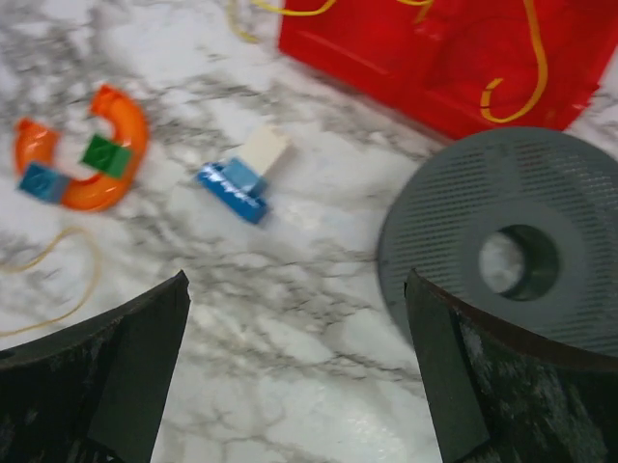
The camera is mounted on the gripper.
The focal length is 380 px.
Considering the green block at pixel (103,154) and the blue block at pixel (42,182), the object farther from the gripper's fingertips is the blue block.
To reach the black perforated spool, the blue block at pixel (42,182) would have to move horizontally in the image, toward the right.
